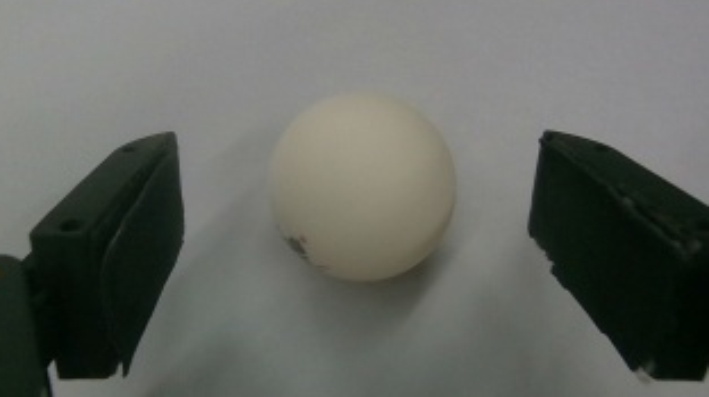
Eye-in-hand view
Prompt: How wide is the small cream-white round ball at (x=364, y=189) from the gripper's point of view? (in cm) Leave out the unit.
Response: 3.6

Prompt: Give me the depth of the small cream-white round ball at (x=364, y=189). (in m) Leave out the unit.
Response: 0.090

